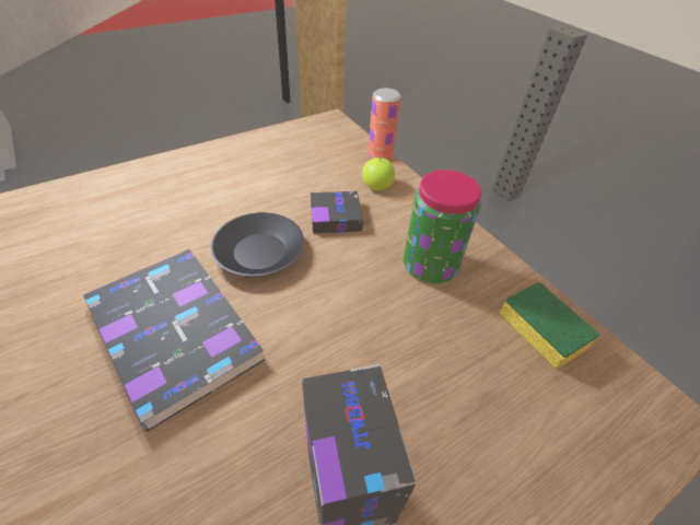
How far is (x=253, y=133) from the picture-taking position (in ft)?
3.010

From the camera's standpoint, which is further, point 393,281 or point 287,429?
point 393,281

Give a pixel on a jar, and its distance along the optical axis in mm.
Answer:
(441,224), 547 mm

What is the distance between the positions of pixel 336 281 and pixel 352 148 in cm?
38.1

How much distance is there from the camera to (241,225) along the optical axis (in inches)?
27.01

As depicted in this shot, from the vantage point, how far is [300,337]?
22.06 inches

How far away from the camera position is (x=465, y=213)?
540 millimetres

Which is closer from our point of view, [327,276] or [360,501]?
[360,501]

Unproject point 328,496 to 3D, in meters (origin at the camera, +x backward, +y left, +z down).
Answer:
(-0.275, 0.014, 0.155)

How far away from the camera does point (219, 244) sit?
0.651 metres

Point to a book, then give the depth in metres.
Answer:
(171, 336), 0.526 metres

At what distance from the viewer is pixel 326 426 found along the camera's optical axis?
30.7 centimetres

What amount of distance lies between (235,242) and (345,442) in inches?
17.53

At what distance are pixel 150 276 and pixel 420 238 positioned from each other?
1.273 ft

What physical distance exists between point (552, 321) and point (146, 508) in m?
0.523

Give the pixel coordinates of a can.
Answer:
(384,123)

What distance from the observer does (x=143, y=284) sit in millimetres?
582

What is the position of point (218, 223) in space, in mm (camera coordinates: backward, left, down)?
(-710, 225, -66)

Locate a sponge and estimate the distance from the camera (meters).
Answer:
[548, 324], 0.551 meters

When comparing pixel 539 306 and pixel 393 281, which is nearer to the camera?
pixel 539 306

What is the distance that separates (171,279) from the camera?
0.591 meters
